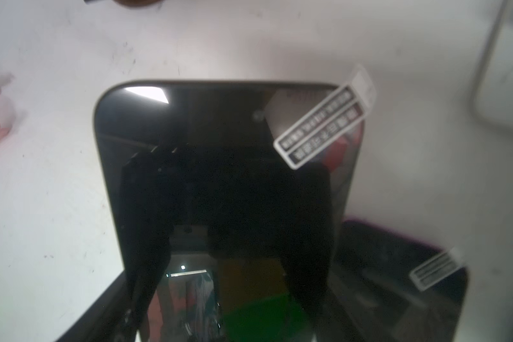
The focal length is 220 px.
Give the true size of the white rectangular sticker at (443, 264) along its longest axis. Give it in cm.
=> approx. 3.0 cm
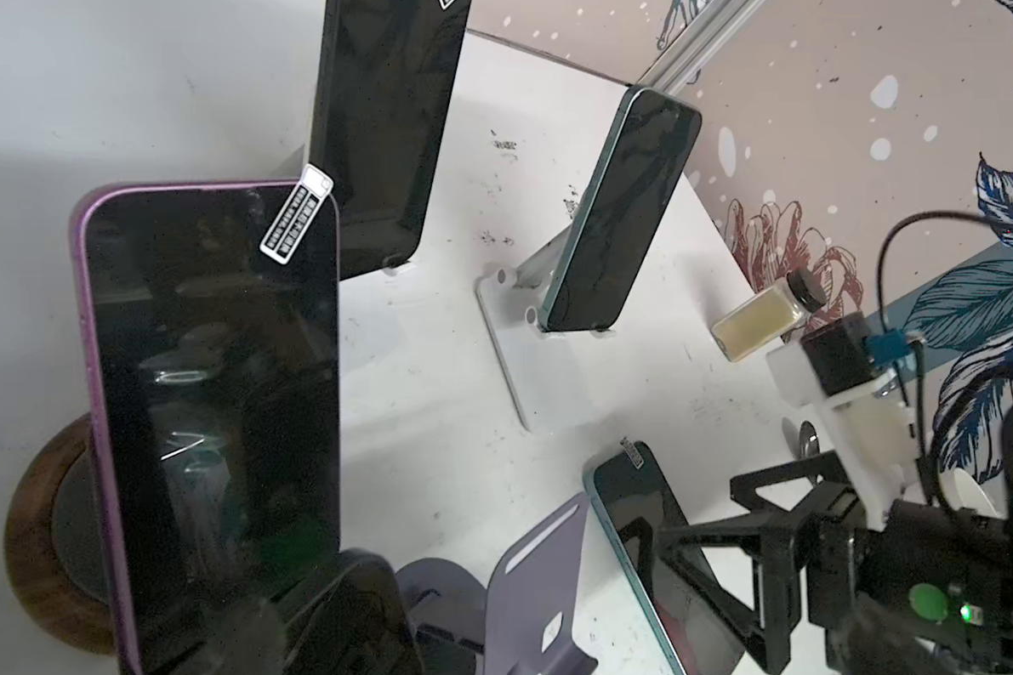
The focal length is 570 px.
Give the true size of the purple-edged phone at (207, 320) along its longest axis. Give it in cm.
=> approx. 13.1 cm
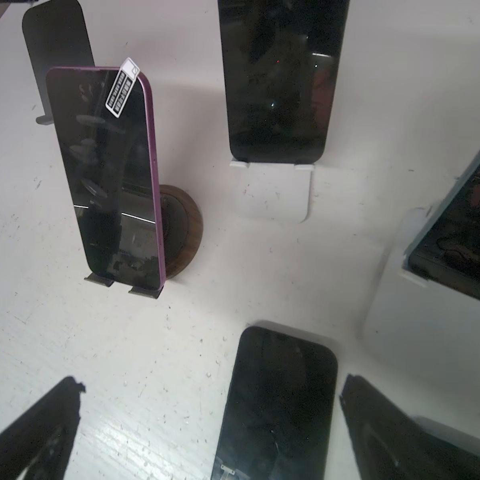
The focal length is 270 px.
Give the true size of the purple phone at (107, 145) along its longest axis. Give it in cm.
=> approx. 14.4 cm
